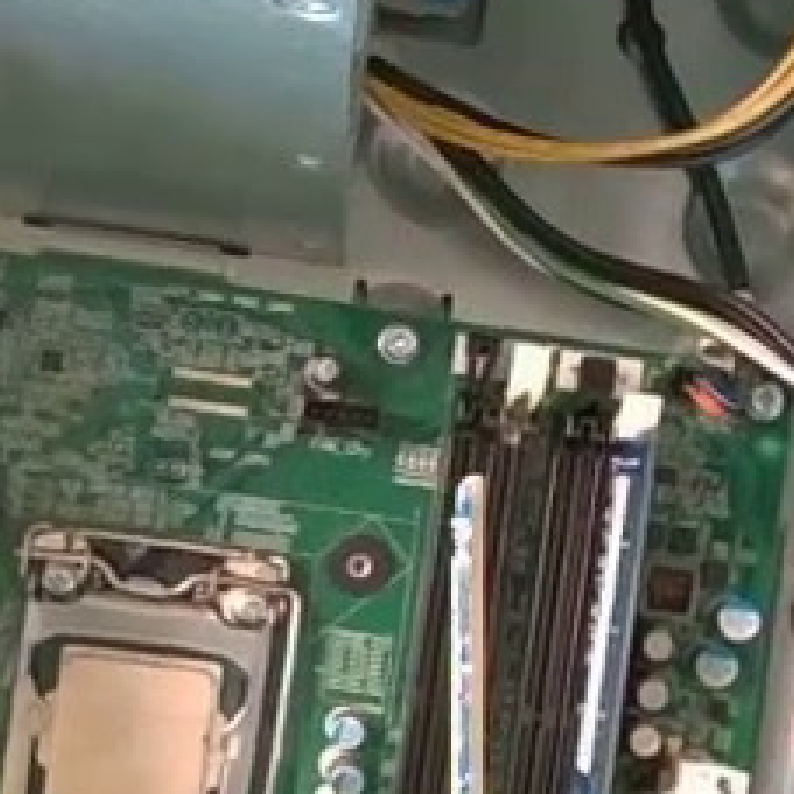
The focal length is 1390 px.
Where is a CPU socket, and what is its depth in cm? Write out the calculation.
Position in the image: (155, 638)
Edges: (14, 714), (282, 744)
Size in the image = sqrt((282 - 14)^2 + (744 - 714)^2) = 270 px
Real size: about 5.0 cm
Depth = focal length * real size / size in the image = 1390 * 5.0 / 270 = 25.7 cm
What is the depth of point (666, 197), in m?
0.285
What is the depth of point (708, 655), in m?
0.263
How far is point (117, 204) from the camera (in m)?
0.251
